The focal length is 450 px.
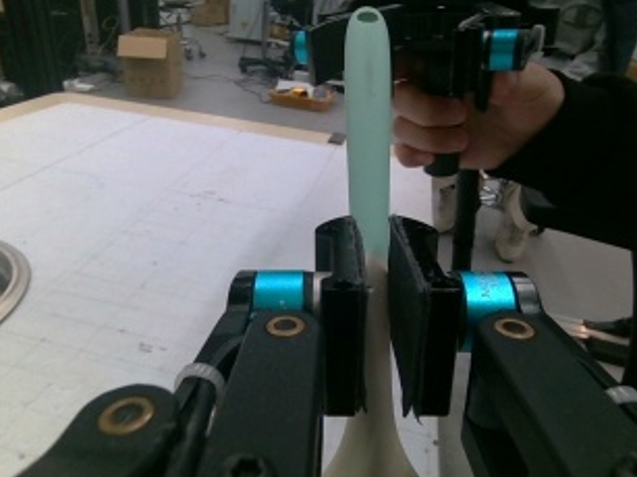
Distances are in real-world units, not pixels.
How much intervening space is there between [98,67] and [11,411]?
11.386 ft

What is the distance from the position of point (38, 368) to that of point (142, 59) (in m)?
2.815

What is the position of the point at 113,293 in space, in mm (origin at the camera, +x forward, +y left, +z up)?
(291, 131, -35)

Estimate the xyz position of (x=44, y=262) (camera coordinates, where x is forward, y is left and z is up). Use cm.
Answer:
(31.0, 18.7, -1.6)

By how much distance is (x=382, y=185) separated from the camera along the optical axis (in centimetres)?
10.6

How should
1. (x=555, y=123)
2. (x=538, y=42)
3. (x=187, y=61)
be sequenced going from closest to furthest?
(x=538, y=42), (x=555, y=123), (x=187, y=61)

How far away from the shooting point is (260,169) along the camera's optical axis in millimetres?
485

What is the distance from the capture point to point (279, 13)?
11.753 ft

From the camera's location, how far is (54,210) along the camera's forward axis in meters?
0.371

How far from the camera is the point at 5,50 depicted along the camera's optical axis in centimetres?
260.2

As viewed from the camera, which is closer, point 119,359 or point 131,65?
point 119,359

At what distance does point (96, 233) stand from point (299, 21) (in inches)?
144.07

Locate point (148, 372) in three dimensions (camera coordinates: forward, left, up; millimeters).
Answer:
(239, 89, -70)

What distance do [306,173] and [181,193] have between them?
0.136m

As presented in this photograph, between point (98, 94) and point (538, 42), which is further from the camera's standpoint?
point (98, 94)

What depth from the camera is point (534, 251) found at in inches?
68.05

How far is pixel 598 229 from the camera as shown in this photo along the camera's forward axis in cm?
34.8

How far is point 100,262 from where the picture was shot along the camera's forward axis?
0.316 metres

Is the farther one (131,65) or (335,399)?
(131,65)

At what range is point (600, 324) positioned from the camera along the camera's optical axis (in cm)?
137.1

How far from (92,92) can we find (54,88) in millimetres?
1661

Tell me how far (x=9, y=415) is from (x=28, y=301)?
85mm

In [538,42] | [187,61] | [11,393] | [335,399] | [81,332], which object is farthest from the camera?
[187,61]
